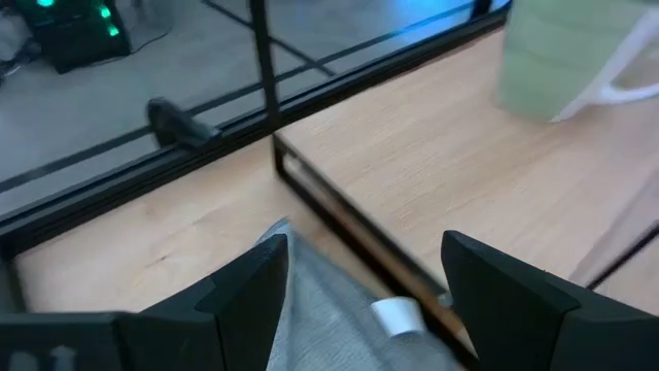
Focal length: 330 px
Operator: Which would the camera see as farther away: the spot at pixel (490, 341) or the grey folded cloth at pixel (330, 319)? Format: JSON
Robot: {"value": "grey folded cloth at pixel (330, 319)"}
Operator: Find out if the pale green ceramic mug at pixel (561, 52) is farther than 9 centimetres from the camera
Format: JSON
Robot: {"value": true}
Operator: Along the viewing direction, how far away is the light wooden shelf board at pixel (443, 155)? Report lengths in cm. No need to be exact. Format: JSON
Robot: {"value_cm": 23}
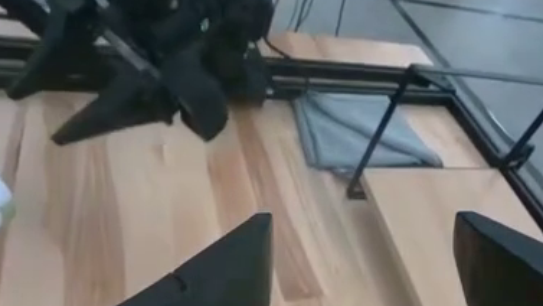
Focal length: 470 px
Operator: Which would the camera see as farther away: the spot at pixel (172, 44) or the spot at pixel (347, 13)? Format: JSON
Robot: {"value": "spot at pixel (347, 13)"}
Operator: Find out if the spot at pixel (32, 142) is farther than 34 centimetres from the camera
Format: JSON
Robot: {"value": true}
Operator: Along the viewing direction, how far away is the spot at pixel (359, 95)? Report lengths in cm. No need to be exact. Format: JSON
Robot: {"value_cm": 66}
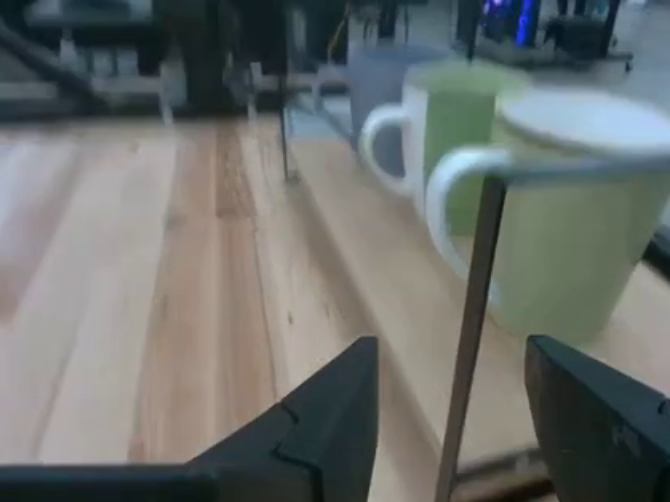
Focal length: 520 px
Operator: Which would the camera see as farther away: the cream mug at pixel (584, 215) or the spot at pixel (239, 42)? Format: JSON
Robot: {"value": "spot at pixel (239, 42)"}
Operator: Find out if the spot at pixel (638, 10) is farther than 1000 centimetres from the camera
Format: JSON
Robot: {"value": false}
Operator: Along the viewing direction, how far away is the spot at pixel (557, 253)? Report lengths in cm. No need to be exact. Format: JSON
Robot: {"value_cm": 26}
